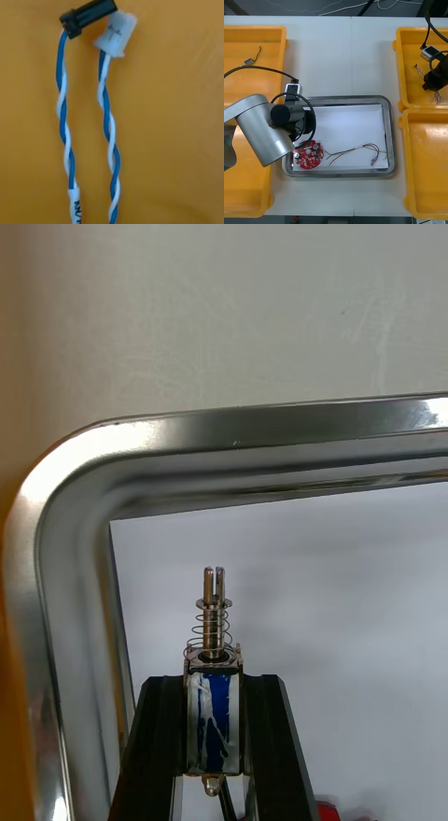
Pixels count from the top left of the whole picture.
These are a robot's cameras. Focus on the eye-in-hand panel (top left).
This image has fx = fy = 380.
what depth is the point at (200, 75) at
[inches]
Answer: Approx. 3.4in.
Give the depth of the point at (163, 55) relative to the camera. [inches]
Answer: Approx. 3.4in.
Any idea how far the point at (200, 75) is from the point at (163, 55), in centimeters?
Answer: Approx. 1.0cm.
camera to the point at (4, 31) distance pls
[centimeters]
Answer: Approx. 8.5cm.
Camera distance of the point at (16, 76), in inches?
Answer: Approx. 3.4in.
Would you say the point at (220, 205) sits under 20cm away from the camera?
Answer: Yes.
